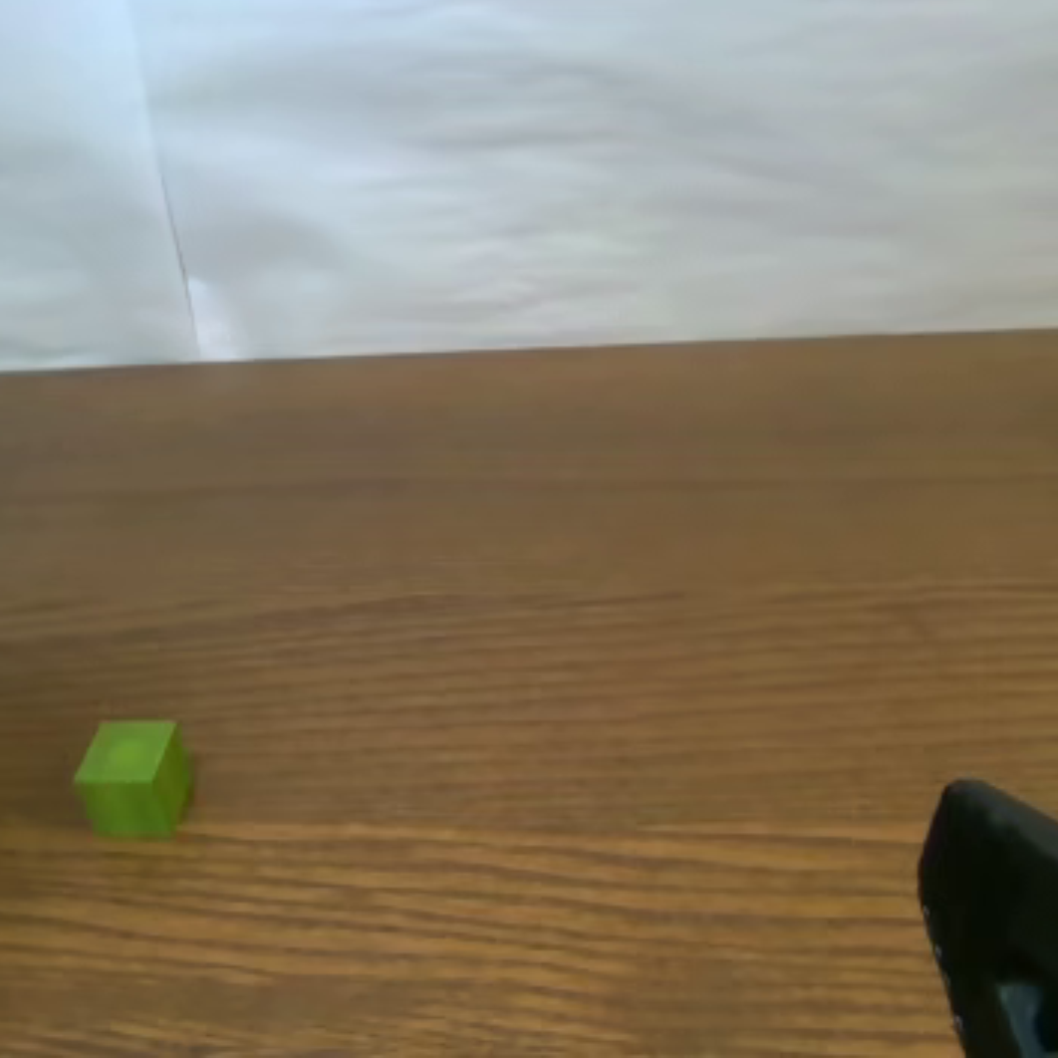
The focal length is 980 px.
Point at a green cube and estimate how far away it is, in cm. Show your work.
Position in the image: (132, 781)
Edge pixels: (76, 778), (192, 778)
Apparent size = 192 - 76 = 116 px
True size ≈ 3.7 cm
Distance from the camera = focal length * true size / apparent size = 980 * 3.7 / 116 = 31.3 cm
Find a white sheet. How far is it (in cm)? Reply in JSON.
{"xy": [685, 162], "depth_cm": 56.2}
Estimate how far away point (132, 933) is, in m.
0.287
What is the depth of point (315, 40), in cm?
54.2
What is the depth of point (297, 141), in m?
0.573
